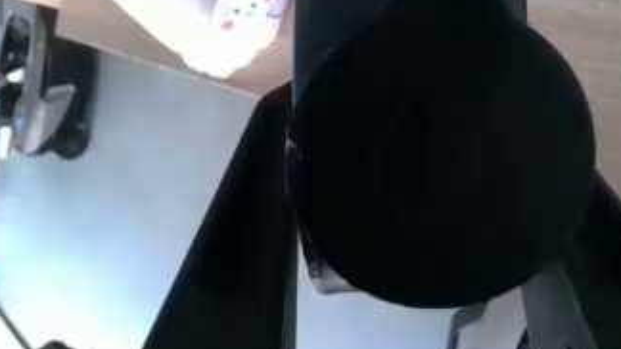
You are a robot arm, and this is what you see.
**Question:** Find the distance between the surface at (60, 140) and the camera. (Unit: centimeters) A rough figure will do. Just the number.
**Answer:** 263

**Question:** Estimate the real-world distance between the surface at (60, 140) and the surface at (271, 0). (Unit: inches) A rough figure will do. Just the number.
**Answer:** 89

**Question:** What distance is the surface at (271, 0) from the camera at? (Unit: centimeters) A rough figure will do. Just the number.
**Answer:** 58

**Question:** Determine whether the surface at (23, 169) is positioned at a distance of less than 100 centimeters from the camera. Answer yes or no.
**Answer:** No

